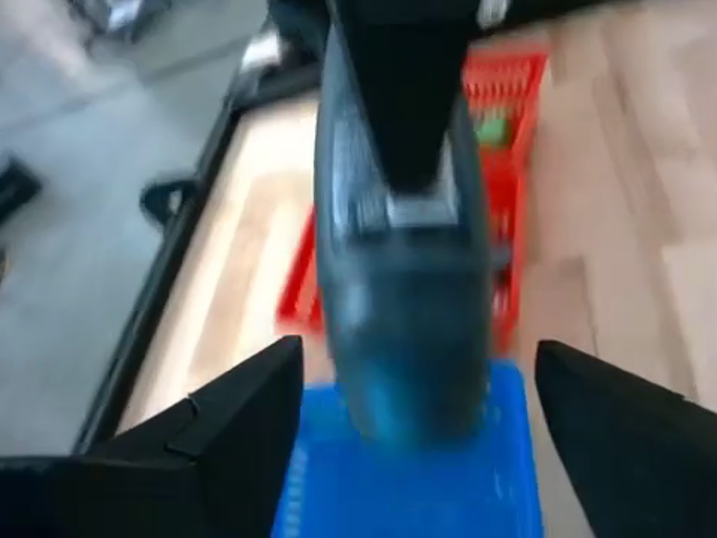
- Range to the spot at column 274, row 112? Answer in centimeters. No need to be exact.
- 59 cm
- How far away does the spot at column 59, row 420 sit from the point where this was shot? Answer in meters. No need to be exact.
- 1.67 m
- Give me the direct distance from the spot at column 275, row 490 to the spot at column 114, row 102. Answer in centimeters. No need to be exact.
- 371 cm
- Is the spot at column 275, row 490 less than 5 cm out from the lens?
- no
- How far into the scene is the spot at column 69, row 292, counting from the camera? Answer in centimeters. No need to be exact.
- 214 cm
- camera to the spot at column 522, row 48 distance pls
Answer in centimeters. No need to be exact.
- 48 cm
